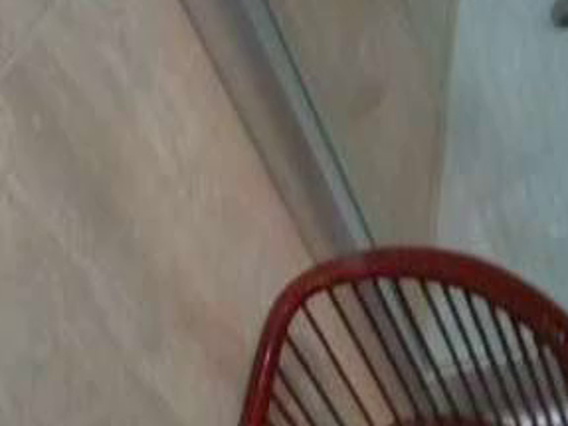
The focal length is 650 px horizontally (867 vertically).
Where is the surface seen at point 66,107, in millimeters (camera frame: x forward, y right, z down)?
(327, -104, -37)

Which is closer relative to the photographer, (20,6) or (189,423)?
(20,6)

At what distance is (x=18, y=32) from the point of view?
311 mm

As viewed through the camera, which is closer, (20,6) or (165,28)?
(20,6)

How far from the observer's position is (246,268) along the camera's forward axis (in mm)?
428

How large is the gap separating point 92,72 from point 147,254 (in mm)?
75

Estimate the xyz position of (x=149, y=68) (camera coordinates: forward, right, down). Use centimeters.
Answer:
(38.3, -7.5, -6.1)

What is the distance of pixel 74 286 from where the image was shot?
31.2 cm

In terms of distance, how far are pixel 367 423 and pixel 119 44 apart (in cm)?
24.9

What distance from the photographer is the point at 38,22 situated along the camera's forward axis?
1.056ft

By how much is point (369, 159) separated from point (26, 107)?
24.8 cm

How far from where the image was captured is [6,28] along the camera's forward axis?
306mm

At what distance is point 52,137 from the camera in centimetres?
31.6

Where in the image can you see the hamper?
(462, 391)

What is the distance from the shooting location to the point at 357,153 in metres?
0.471

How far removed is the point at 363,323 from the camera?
422mm

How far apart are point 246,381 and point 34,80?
0.182 meters
